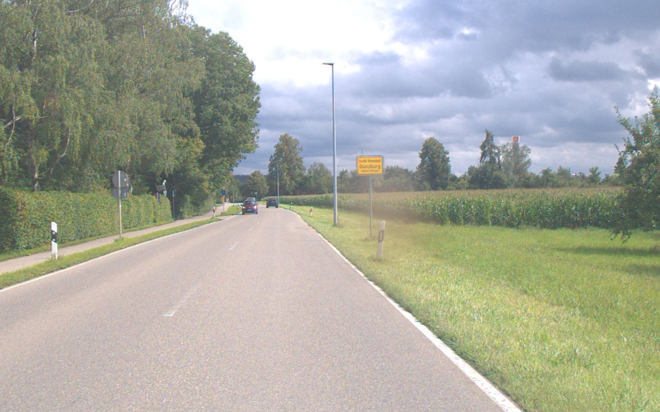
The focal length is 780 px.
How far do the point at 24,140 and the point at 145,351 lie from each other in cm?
3772

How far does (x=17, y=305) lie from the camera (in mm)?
10768

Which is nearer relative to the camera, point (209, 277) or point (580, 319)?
point (580, 319)

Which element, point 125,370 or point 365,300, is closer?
point 125,370

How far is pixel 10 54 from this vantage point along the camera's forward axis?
35.3 m

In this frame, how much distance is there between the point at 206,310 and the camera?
33.9 ft

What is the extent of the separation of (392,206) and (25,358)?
54.4 metres

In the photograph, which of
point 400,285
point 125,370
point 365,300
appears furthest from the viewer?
point 400,285

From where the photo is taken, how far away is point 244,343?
8053 mm

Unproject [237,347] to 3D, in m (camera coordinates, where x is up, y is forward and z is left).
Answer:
(-1.34, 7.70, 0.91)

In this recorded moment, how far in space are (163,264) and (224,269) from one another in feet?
6.29

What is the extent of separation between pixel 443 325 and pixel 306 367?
2487mm

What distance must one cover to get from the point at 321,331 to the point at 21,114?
34.7 meters

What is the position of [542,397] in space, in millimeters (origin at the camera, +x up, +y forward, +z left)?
(-1365, 5904, -1581)

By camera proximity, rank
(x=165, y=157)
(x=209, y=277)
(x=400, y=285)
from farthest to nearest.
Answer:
(x=165, y=157)
(x=209, y=277)
(x=400, y=285)

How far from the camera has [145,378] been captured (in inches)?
256

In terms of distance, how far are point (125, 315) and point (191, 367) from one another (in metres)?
3.11

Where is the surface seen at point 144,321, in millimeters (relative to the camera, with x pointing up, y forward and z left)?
(-1325, 9283, 2224)

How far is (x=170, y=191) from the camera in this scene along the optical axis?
78785 millimetres

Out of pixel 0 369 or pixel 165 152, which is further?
pixel 165 152

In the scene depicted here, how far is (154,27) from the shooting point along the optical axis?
166 feet

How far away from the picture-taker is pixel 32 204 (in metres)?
31.3

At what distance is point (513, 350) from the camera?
302 inches
